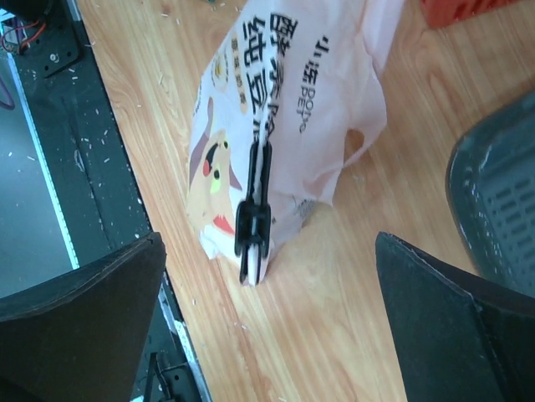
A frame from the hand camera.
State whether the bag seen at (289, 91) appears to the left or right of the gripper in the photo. right
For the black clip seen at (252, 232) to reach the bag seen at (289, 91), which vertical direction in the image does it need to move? up
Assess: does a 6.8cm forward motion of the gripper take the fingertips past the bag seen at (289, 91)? No.
